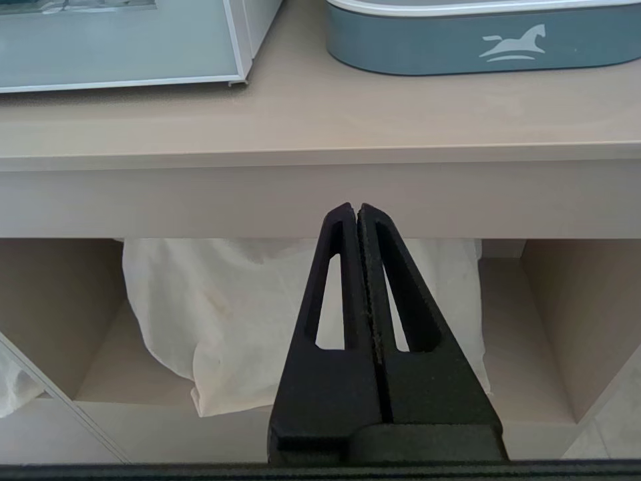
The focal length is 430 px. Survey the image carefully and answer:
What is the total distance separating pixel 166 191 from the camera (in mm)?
377

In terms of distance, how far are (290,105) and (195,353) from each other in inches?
18.94

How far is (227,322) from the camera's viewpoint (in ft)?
2.157

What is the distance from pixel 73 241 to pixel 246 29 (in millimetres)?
539

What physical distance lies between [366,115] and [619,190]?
8.34 inches

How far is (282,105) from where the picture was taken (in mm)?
386

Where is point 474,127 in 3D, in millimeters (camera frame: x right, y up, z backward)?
(120, 88, -336)

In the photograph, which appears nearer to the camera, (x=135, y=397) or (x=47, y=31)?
(x=47, y=31)

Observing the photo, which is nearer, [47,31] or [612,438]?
[47,31]

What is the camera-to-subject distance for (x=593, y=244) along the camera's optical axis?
0.603m

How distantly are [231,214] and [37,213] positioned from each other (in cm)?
19.2

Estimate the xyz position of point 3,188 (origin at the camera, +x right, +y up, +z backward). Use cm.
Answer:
(-29.0, 4.8, -38.9)

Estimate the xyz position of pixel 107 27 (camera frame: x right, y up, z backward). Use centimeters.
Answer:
(-18.4, 18.4, -37.0)

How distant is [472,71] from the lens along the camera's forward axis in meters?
0.398

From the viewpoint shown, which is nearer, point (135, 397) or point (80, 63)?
point (80, 63)

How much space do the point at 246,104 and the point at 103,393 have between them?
609 millimetres

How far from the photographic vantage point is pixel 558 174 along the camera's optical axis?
33.3 centimetres

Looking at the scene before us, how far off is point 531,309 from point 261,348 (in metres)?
0.496

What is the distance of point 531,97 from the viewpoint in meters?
0.363

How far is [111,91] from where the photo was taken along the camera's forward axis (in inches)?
16.94

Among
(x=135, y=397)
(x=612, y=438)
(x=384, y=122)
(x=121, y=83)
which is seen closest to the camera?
(x=384, y=122)

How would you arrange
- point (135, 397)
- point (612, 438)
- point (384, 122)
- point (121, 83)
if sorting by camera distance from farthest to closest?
point (612, 438)
point (135, 397)
point (121, 83)
point (384, 122)

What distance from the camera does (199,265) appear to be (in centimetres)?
60.1
